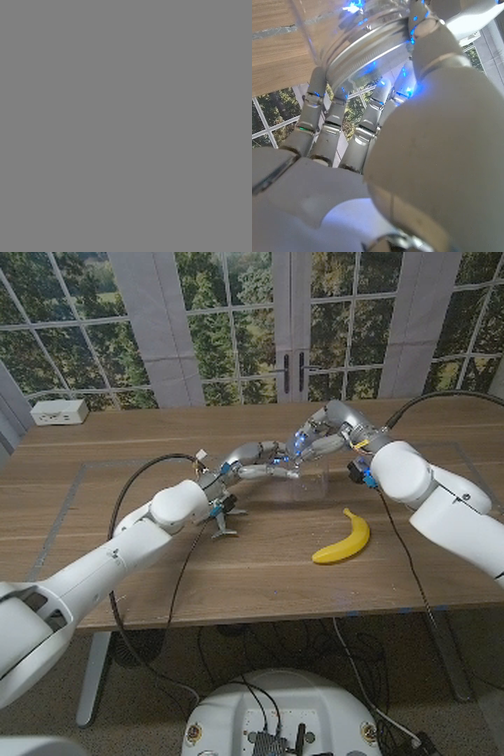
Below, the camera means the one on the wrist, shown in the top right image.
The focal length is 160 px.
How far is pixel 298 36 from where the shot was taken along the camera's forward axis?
307 mm

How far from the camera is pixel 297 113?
1.636 feet

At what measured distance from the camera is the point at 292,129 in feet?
1.60

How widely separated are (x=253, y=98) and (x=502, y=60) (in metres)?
1.05

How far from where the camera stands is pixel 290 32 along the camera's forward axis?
0.29 meters

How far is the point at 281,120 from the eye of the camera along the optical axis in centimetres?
48.1

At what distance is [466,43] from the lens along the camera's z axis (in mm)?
743

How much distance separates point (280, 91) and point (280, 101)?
0.03 metres

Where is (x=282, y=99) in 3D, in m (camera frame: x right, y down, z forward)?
(-0.311, -0.080, 0.488)

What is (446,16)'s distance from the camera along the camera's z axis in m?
0.18

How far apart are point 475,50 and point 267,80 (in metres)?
0.85

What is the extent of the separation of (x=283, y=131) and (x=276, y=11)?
33.4 cm

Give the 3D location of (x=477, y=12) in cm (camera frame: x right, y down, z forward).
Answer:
(10.5, -11.1, 17.9)

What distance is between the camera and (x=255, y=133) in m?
0.45

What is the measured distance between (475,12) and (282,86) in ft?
1.62

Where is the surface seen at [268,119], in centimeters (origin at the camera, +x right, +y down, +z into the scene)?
(-34.6, -1.9, 46.8)

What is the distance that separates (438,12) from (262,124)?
52.0 centimetres

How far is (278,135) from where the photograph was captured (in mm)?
473
